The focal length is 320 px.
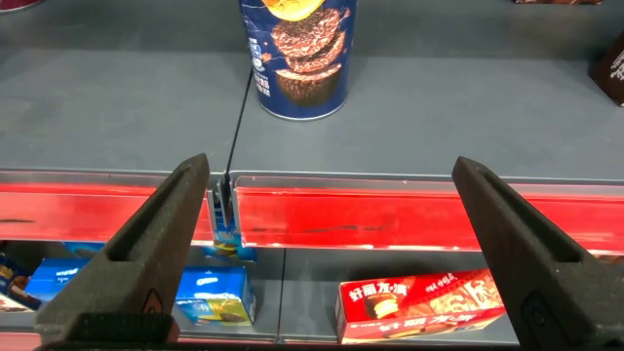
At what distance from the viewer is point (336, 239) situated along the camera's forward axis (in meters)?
0.205
